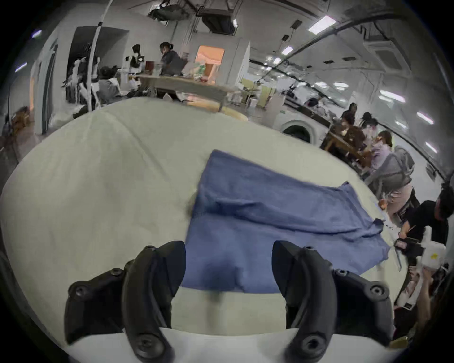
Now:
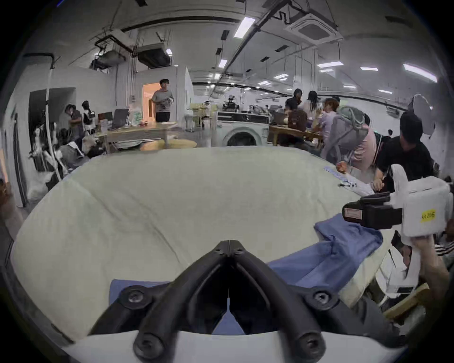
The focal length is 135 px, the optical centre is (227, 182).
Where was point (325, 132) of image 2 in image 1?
[374, 162]
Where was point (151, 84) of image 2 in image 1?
[208, 48]
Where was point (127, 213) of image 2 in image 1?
[198, 180]
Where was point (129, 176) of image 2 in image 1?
[190, 128]
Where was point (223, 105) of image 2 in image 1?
[280, 91]
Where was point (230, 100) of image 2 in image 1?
[291, 89]
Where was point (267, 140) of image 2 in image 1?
[321, 144]
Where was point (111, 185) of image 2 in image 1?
[165, 132]
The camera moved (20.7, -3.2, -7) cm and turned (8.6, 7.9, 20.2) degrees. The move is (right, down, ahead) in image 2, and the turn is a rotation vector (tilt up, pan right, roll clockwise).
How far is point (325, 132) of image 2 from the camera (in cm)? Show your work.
Match in image 1: (374, 162)
Lens distortion: too large to triangulate
Estimated depth ≈ 120.4 cm
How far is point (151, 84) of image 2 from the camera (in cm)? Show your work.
Match in image 1: (208, 48)
Lens distortion: too large to triangulate
Estimated depth ≈ 413.2 cm
